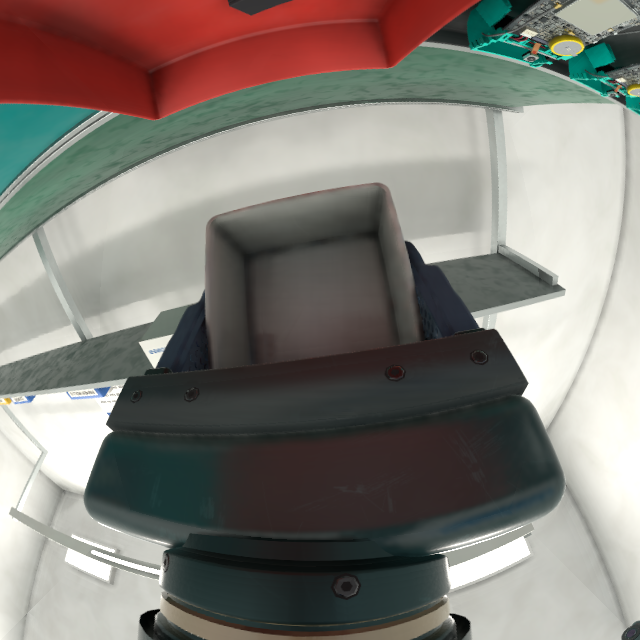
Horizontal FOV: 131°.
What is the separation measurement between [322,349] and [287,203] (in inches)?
3.11

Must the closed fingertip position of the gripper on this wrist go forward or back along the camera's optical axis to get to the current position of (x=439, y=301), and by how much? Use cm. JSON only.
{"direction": "back", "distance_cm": 5.6}

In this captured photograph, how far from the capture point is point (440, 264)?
60.7 centimetres

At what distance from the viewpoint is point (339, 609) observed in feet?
0.07

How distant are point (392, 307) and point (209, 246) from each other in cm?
10.1

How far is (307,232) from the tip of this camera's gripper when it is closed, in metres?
0.02

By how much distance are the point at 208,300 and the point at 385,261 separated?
0.316 ft

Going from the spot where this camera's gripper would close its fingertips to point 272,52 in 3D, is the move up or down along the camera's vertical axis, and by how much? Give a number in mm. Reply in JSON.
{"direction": "up", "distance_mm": 148}

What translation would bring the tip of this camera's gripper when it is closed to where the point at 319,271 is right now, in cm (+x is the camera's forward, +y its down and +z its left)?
(1.2, -0.2, -0.5)

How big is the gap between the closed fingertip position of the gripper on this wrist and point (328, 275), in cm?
1.5

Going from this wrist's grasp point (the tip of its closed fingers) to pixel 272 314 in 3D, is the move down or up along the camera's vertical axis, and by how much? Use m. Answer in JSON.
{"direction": "down", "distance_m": 0.023}

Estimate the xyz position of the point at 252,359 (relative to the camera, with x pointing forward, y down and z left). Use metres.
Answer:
(0.157, 0.023, 0.039)

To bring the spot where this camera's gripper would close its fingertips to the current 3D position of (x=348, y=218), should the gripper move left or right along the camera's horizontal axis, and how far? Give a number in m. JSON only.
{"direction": "right", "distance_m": 0.020}

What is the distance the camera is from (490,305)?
0.43m

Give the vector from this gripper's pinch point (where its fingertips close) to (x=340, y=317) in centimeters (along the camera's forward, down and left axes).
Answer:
(0.6, 2.5, -1.6)

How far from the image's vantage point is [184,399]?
6.4cm

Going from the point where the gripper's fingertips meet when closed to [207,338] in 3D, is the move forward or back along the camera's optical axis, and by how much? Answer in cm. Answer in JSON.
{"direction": "back", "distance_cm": 3.6}

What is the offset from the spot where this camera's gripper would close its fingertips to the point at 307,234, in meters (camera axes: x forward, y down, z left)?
(0.005, -0.023, 0.002)

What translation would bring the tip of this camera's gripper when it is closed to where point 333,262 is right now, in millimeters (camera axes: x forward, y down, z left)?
(12, -7, -13)

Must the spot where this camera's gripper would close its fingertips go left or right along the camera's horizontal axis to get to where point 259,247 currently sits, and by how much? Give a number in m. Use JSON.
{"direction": "left", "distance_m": 0.032}
